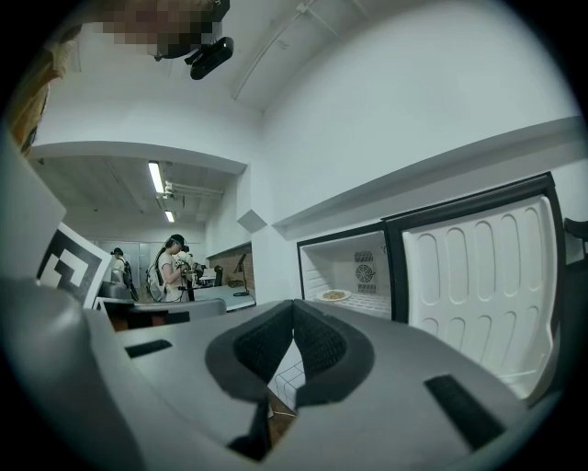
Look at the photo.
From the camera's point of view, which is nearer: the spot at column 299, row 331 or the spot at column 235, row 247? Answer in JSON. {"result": "spot at column 299, row 331"}
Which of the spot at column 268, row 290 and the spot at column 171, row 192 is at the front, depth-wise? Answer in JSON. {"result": "spot at column 268, row 290"}
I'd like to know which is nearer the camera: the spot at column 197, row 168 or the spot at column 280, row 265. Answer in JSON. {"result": "spot at column 280, row 265"}
